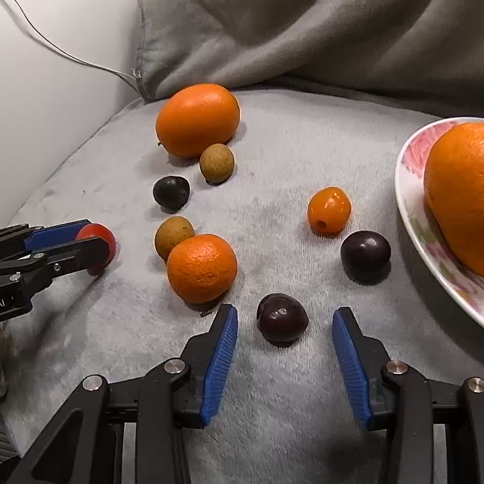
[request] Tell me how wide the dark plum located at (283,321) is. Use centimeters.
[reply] Roughly 2.3 centimeters.
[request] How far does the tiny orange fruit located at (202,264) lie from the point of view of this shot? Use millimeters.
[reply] Roughly 126 millimeters.
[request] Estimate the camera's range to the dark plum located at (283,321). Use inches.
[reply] Roughly 4.5 inches.
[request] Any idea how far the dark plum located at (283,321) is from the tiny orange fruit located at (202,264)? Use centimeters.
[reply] Roughly 4.5 centimeters.
